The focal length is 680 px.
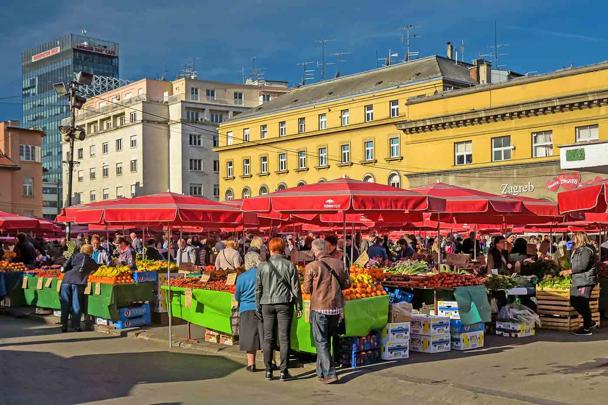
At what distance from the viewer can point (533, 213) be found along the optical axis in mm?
16609

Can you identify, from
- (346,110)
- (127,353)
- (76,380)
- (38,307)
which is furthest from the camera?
(346,110)

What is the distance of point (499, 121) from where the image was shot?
148 ft

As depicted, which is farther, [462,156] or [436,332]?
[462,156]

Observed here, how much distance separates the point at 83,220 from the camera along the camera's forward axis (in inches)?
593

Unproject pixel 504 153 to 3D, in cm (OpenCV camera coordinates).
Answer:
(1331, -323, 4494)

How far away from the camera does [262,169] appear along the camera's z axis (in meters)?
66.4

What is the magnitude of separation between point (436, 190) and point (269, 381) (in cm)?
740

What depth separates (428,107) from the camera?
49531 mm

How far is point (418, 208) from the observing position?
12.3m

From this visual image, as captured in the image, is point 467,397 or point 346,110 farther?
point 346,110

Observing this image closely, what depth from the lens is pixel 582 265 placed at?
42.3 ft

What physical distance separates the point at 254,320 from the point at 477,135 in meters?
38.8

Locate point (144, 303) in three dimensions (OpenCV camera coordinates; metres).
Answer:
(-3.69, 2.34, 15.63)

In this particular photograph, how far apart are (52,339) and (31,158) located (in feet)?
186

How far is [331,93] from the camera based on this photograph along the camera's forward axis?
61656 millimetres

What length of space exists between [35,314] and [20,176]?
50467 mm

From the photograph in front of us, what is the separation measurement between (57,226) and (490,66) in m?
42.0

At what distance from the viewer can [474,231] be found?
93.9 feet

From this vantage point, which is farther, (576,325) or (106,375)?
(576,325)

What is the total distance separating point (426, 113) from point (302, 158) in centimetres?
1606

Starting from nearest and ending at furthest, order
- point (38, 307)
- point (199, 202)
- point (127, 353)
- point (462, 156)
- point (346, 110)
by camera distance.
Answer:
point (127, 353)
point (199, 202)
point (38, 307)
point (462, 156)
point (346, 110)

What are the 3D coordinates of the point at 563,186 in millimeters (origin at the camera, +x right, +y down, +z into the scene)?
(15752, -1003, 41156)
